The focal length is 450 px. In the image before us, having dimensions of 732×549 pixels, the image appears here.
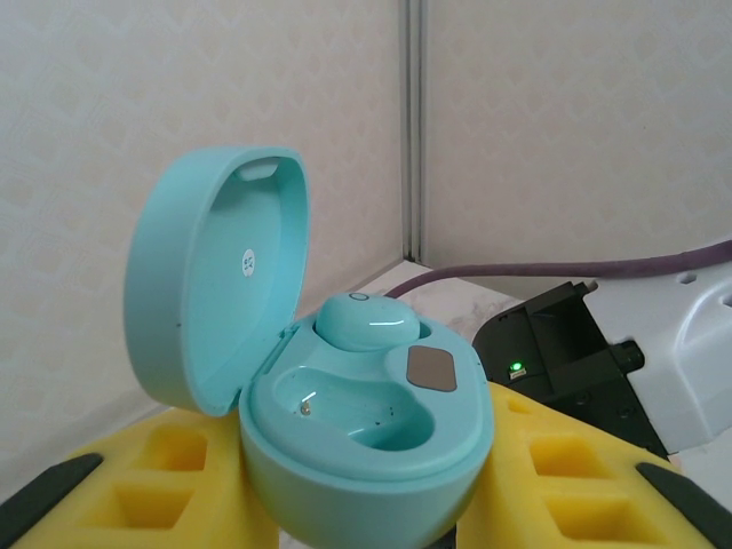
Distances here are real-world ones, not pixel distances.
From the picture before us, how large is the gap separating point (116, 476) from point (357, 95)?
0.709 meters

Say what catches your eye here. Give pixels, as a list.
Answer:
- teal charging case (366,446)

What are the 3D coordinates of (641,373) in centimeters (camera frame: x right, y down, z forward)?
(9.8, 3.5, 15.6)

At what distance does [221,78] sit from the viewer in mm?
515

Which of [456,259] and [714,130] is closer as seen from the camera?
[714,130]

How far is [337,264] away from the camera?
2.581ft

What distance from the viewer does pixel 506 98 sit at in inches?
27.36

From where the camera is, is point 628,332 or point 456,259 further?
point 456,259

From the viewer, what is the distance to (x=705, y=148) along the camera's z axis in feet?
1.818

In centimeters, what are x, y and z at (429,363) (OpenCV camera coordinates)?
(1.2, 1.6, 8.1)

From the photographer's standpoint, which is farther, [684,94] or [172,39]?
[684,94]

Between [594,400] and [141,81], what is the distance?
1.605 ft

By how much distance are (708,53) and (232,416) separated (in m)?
0.678

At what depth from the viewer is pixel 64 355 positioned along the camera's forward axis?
0.477 metres

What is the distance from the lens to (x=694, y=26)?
51.7 centimetres

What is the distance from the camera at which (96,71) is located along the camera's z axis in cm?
41.9

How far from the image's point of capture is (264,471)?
0.059m

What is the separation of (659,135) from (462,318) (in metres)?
0.365
